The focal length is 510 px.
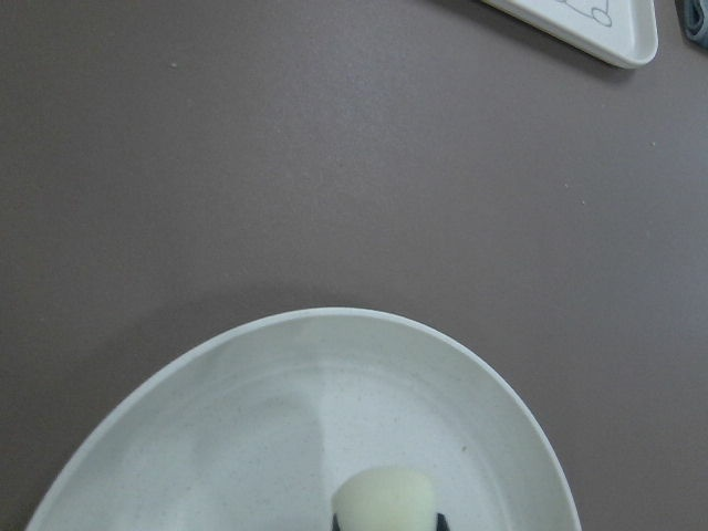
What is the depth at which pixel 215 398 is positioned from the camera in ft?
0.57

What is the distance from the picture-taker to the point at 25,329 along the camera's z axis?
0.543 feet

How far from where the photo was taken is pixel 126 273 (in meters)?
0.18

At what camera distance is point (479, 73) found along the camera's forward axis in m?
0.28

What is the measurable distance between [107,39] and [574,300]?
24.7 centimetres

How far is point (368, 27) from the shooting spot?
256 mm

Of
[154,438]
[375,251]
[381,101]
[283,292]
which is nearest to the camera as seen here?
[154,438]

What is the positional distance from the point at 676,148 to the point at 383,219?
237mm

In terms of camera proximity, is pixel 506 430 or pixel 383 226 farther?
pixel 383 226

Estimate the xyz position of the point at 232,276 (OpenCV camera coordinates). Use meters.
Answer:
(-0.047, 0.003, 0.198)

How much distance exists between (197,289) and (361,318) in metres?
0.06

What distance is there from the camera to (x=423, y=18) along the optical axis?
0.896ft

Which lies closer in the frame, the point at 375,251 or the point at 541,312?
the point at 375,251

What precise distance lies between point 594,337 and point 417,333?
0.417 ft

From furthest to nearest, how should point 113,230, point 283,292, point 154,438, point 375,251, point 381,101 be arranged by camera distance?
point 381,101, point 375,251, point 283,292, point 113,230, point 154,438

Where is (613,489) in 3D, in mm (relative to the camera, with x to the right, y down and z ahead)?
(126, 108, 251)

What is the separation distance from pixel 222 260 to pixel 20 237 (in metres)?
0.07

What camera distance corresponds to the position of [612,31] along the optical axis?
340 millimetres

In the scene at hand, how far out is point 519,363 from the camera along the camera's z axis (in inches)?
9.65

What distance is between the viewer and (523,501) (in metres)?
0.21

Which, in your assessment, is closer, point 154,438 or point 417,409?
point 154,438

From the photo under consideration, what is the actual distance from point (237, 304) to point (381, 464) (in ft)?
0.27

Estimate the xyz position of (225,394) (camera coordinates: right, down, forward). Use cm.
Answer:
(-4.4, 4.3, 17.7)
